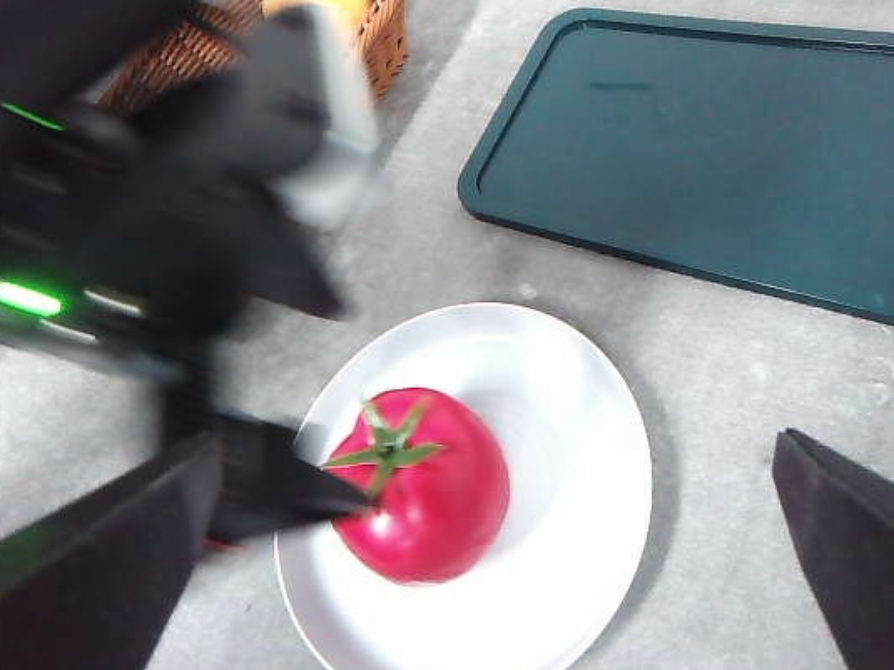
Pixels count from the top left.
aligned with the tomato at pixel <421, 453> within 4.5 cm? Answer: no
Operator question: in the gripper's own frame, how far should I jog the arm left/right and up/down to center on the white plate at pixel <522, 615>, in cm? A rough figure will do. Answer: Shift 1 cm to the right and 18 cm down.
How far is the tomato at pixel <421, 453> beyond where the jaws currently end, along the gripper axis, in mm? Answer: Close to 149 mm.
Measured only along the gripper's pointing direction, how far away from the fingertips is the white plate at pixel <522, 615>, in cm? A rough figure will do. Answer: Looks like 14 cm.
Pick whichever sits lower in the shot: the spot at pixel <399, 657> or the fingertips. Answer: In the shot, the spot at pixel <399, 657> appears lower than the fingertips.
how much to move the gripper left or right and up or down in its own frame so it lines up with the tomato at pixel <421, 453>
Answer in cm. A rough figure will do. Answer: Aligning the claw with the tomato at pixel <421, 453> in the end effector's frame takes 3 cm to the left and 10 cm down.
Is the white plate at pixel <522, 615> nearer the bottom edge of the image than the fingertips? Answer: Yes.
